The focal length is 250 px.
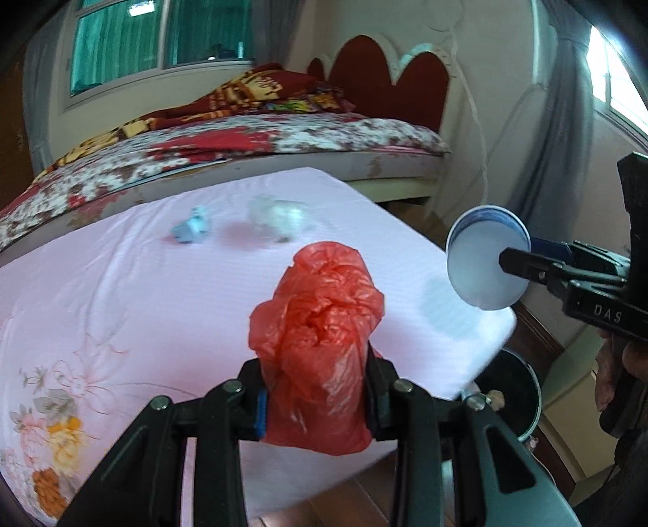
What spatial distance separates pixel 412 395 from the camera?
2.77 inches

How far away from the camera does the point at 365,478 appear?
42.3 cm

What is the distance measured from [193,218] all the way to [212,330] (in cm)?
16.7

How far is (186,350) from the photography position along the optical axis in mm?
195

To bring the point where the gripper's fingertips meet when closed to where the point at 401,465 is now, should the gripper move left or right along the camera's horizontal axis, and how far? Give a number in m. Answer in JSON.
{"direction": "right", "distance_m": 0.022}

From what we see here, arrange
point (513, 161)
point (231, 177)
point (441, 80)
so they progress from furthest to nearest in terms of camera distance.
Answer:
point (441, 80) > point (513, 161) > point (231, 177)

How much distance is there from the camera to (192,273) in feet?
0.885

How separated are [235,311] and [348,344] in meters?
0.173

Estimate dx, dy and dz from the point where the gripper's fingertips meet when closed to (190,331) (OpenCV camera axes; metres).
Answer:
(-0.120, 0.017, 0.080)

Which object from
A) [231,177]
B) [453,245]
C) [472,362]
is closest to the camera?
[453,245]

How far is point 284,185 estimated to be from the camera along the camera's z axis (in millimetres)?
478

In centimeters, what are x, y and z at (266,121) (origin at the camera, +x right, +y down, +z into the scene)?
(-18.9, -58.5, 79.0)

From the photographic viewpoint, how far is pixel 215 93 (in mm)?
1188

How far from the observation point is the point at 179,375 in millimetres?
176

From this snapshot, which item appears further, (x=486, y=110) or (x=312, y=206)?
(x=486, y=110)

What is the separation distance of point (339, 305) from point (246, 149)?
1.828 ft

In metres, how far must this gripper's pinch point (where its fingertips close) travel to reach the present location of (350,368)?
0.049

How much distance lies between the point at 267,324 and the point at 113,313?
0.801 ft

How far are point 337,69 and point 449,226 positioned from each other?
1.267 meters

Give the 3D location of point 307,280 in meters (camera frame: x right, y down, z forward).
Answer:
(-0.004, 0.002, 0.110)

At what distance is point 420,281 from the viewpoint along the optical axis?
0.281 meters

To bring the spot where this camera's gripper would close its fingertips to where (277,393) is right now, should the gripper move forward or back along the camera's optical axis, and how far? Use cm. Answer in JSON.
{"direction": "back", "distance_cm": 4.8}

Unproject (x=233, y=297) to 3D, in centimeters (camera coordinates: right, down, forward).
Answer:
(-8.7, 2.2, 24.8)

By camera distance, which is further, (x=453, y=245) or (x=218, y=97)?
(x=218, y=97)

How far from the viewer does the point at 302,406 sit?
0.255ft

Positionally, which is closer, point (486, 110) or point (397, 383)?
point (397, 383)

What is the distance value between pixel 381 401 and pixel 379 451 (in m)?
0.115
